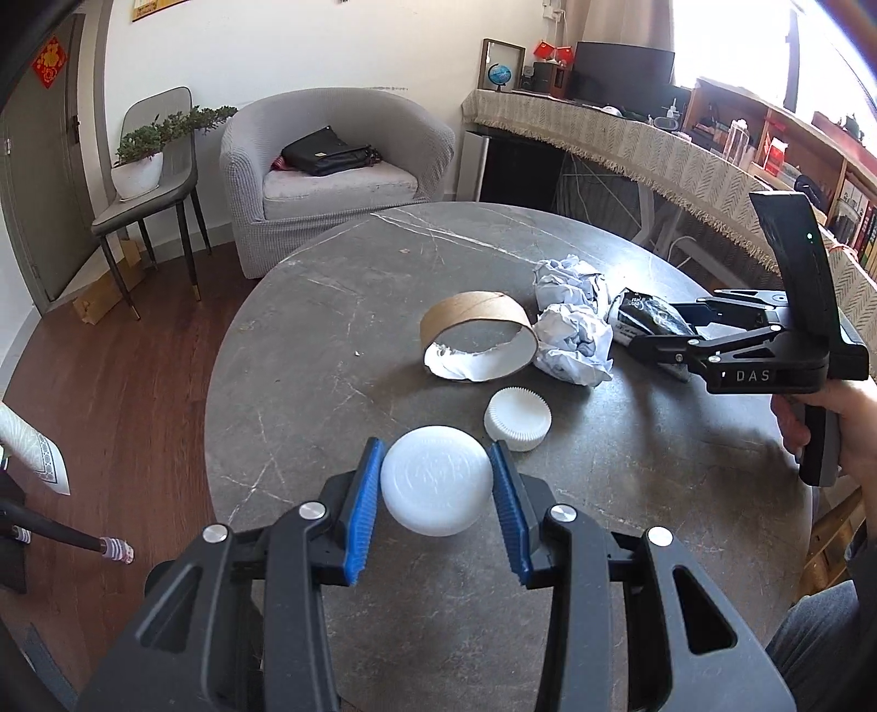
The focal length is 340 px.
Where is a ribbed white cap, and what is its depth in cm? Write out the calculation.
Location: (518, 419)
Edge pixels: (489, 401), (545, 436)
Size in the image = √((545 − 489)² + (436 − 401)²) = 66 px
Real size ≈ 3.0 cm
Depth = focal length × real size ÷ size in the image = 340 × 3.0 ÷ 66 = 15.5 cm
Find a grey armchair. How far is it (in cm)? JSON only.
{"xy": [340, 190], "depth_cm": 85.3}
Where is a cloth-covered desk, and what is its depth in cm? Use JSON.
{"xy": [658, 143], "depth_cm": 61.8}
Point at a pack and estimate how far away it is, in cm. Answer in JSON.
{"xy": [649, 317], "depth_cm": 19.0}
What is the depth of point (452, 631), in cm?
9.0
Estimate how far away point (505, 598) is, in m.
0.10
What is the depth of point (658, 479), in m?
0.14
